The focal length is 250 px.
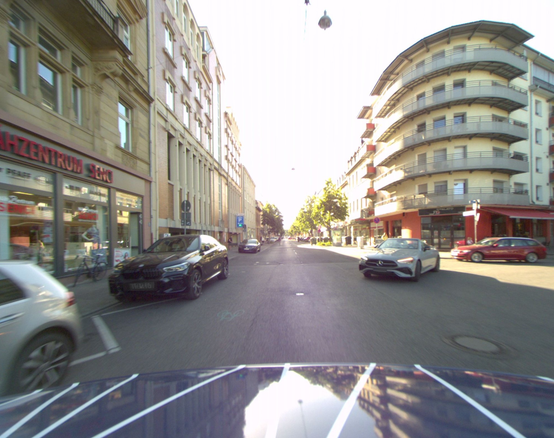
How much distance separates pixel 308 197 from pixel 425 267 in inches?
2248

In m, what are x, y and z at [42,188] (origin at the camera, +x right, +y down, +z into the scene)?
(-6.83, -0.85, 7.79)

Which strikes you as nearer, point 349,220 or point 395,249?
point 395,249

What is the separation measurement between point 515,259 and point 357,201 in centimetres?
2971

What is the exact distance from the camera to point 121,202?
37.1 ft

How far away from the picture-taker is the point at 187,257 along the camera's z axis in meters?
6.87

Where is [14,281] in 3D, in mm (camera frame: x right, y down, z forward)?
(-2706, 651, 2699)

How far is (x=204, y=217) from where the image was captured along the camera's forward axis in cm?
2181

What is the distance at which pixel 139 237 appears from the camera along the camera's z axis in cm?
1343

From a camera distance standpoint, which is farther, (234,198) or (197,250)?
(234,198)

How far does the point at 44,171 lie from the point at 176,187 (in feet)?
29.6

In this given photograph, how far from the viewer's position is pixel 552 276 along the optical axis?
8679 millimetres

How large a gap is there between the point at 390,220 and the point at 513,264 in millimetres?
16711

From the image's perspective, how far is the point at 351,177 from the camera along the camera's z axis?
45800 millimetres

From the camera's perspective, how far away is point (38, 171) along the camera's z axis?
7563 millimetres

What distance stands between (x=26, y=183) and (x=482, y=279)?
14249 mm

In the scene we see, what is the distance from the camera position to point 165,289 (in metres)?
5.70

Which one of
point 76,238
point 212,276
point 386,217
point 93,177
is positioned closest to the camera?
point 212,276

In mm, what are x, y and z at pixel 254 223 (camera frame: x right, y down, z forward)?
(-4829, 975, 54575)

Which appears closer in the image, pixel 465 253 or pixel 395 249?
pixel 395 249

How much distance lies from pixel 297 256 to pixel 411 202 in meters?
12.2

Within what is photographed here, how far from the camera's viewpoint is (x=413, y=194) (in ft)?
77.0

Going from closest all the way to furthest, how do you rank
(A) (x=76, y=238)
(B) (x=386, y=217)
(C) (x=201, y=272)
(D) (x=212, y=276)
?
(C) (x=201, y=272) < (D) (x=212, y=276) < (A) (x=76, y=238) < (B) (x=386, y=217)
